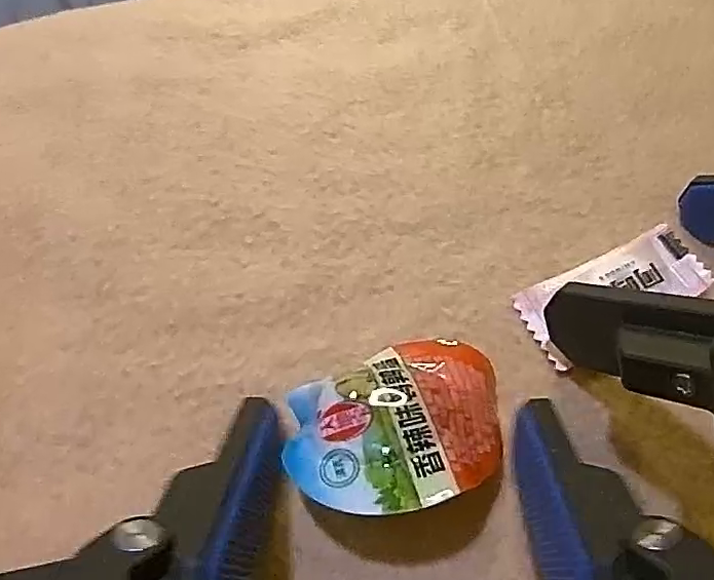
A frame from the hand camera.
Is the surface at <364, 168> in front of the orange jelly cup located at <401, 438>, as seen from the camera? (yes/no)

No.

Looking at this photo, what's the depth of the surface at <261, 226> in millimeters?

159 mm.

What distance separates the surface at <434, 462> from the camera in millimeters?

104 mm.

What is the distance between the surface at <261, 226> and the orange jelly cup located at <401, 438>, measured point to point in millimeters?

74 mm.

